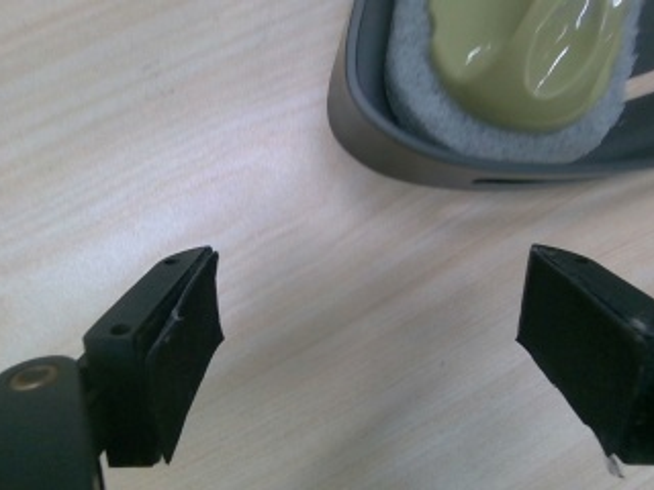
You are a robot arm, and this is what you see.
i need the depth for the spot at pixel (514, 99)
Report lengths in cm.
12.7
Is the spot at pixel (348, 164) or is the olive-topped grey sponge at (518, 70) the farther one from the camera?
spot at pixel (348, 164)
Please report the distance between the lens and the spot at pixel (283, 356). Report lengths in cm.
15.4
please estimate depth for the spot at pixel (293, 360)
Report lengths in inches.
6.1
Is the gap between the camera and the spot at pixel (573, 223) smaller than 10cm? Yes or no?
no
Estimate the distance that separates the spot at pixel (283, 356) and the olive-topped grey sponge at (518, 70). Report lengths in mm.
116
